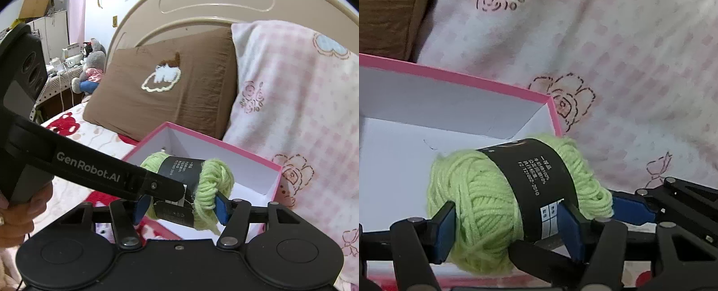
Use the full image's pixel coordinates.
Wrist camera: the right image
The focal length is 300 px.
distance camera to the spot at (696, 15): 0.335m
the light green yarn ball located at (499, 202) depth from viewpoint: 0.132m
Distance (the light green yarn ball located at (499, 202), the open pink box located at (408, 70)): 0.204m
